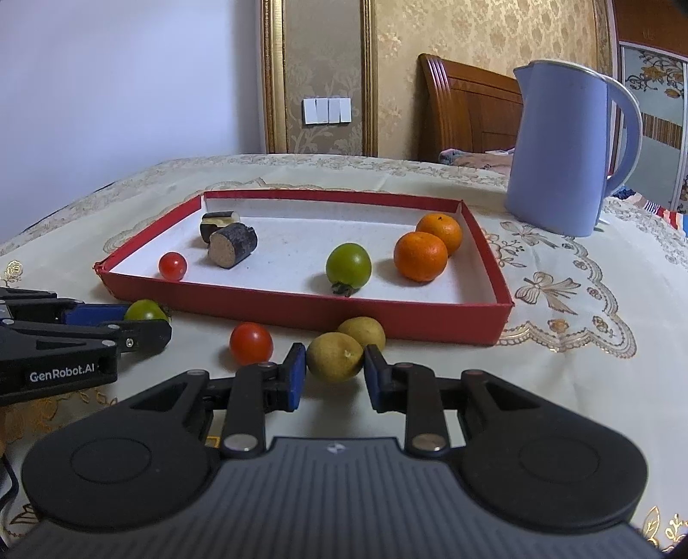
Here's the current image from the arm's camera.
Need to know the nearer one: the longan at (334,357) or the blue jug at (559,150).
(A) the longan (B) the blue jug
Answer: A
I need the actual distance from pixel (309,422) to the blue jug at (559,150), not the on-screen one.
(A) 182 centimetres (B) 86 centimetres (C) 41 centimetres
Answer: C
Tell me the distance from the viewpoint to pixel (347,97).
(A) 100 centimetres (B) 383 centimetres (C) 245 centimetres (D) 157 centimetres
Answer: A
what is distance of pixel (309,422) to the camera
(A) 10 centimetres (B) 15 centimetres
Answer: B
